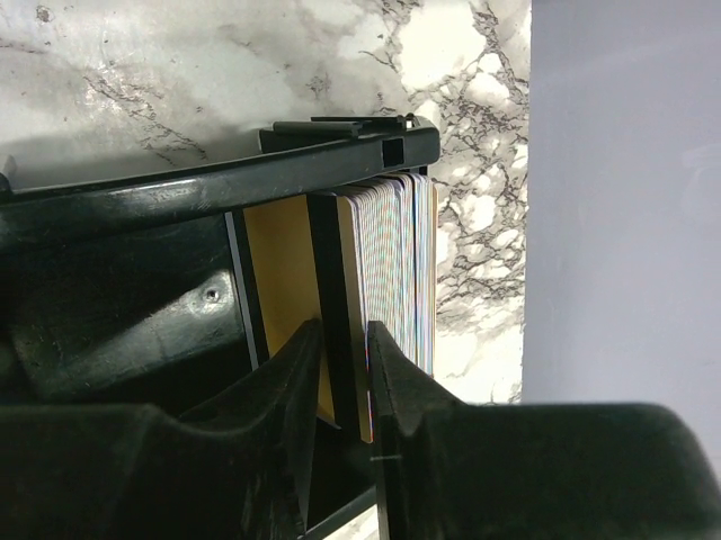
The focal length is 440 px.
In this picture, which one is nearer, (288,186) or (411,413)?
(411,413)

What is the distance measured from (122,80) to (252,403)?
0.120 m

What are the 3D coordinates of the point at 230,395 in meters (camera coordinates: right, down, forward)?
(-0.026, 0.024, 0.085)

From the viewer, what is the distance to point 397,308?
0.144 m

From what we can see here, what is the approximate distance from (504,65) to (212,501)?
0.823 feet

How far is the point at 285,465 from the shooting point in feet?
0.274

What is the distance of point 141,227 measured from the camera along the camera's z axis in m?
0.089

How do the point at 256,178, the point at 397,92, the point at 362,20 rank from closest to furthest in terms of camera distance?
the point at 256,178
the point at 362,20
the point at 397,92

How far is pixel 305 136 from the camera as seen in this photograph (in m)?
0.142

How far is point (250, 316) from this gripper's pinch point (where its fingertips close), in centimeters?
5.5

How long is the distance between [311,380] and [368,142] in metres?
0.066

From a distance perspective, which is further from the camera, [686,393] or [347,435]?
[686,393]

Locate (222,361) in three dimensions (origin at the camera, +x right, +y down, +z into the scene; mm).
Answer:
(-59, 37, 184)

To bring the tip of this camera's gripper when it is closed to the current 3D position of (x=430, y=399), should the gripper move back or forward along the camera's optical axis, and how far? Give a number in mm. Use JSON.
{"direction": "back", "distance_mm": 68}

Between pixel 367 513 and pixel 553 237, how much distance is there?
0.740 ft

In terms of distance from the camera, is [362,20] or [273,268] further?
[362,20]

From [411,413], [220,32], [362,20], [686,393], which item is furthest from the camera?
[686,393]

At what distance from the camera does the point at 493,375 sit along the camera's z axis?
0.319 metres

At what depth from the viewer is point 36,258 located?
139mm

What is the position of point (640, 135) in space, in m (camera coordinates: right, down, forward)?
(0.159, -0.079, 0.252)

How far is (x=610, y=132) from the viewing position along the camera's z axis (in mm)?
264

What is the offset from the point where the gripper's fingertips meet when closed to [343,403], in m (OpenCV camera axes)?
(-0.001, 0.025, 0.001)

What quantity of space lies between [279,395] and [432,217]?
0.081m

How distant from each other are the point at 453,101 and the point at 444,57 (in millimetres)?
22

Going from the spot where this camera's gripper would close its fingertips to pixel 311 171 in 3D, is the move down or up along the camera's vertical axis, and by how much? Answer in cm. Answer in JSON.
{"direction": "up", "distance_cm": 4.4}

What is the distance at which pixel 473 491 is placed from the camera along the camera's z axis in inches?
1.17

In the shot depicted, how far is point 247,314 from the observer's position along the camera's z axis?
0.184 meters
